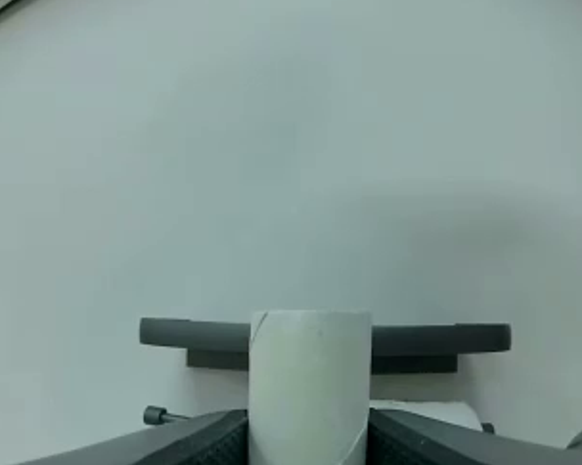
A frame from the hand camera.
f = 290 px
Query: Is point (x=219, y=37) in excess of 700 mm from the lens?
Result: No
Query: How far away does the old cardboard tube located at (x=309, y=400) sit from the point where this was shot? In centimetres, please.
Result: 7.4 cm
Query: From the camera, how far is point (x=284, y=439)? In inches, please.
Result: 2.8 in
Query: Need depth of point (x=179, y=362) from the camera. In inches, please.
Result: 11.1 in
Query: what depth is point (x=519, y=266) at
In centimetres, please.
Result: 28.3 cm
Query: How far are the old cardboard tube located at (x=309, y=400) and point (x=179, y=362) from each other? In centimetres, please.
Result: 26.2 cm
